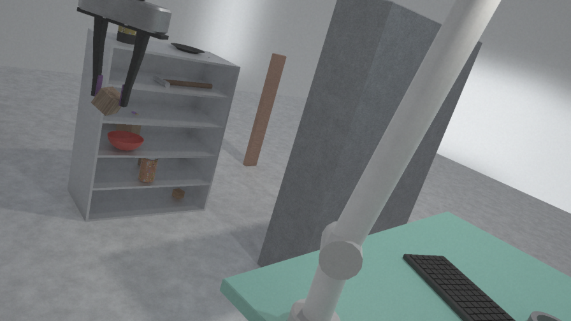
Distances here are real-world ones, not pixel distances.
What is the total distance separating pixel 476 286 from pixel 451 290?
0.086m

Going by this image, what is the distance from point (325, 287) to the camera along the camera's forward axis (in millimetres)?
652

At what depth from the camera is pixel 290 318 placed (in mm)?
688

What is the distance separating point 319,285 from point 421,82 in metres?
0.338

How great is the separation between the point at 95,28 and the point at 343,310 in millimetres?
628

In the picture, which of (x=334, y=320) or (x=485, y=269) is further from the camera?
(x=485, y=269)

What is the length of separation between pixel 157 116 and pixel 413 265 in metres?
1.457

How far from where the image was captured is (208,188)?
2.283 meters

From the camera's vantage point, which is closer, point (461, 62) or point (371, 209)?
point (461, 62)

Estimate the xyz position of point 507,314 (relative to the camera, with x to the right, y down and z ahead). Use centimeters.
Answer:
(47.3, 32.9, 90.2)

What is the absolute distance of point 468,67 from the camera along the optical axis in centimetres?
207.7

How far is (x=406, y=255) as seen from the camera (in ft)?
3.416

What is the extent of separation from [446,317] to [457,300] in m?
0.062

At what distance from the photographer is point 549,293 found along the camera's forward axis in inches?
43.10

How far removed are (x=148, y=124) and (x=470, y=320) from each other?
1.527 meters

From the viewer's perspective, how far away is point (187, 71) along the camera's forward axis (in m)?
2.263

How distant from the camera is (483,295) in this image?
955 mm

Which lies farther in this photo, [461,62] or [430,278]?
[430,278]

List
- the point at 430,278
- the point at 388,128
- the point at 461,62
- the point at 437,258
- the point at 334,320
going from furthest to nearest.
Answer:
1. the point at 437,258
2. the point at 430,278
3. the point at 334,320
4. the point at 388,128
5. the point at 461,62

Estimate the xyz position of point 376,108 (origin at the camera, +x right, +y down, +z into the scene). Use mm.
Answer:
(360, -205, 1667)

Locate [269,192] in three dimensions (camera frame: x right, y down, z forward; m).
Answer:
(-0.108, 0.214, 2.812)

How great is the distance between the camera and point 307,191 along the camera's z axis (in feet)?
5.748

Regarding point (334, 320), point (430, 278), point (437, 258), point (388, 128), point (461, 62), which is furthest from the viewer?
point (437, 258)
